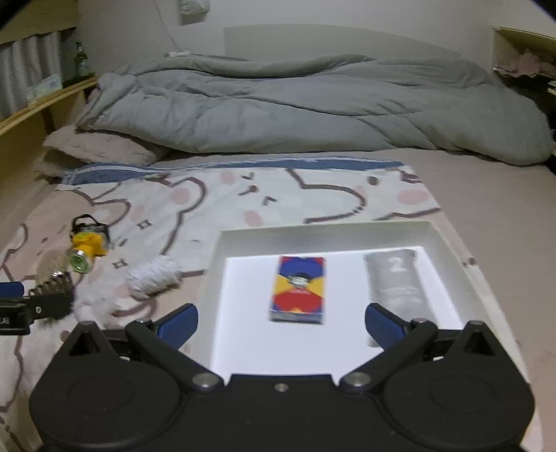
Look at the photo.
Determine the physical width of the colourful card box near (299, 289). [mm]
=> 60 mm
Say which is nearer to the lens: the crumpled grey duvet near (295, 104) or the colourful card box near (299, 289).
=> The colourful card box
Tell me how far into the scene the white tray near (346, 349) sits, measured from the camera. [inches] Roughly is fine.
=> 10 in
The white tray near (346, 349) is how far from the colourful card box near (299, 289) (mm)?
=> 90 mm
